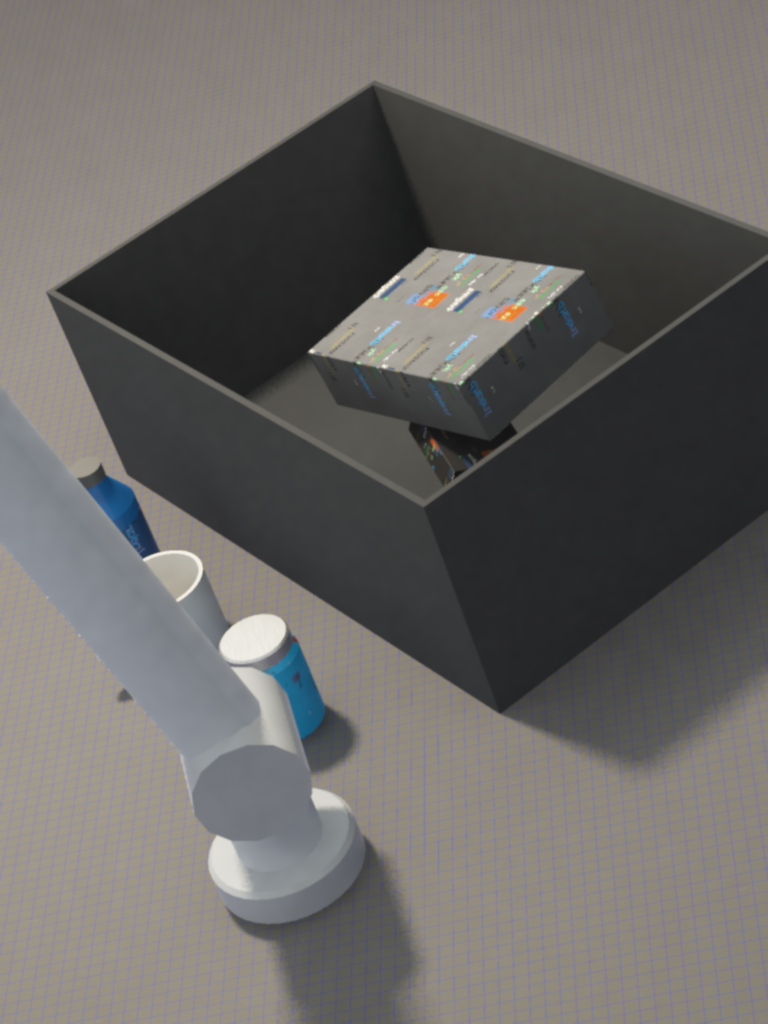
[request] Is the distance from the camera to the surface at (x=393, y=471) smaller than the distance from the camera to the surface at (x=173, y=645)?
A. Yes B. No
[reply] B
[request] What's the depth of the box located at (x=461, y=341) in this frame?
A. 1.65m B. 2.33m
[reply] B
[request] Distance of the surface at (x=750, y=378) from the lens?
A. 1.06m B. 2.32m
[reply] B
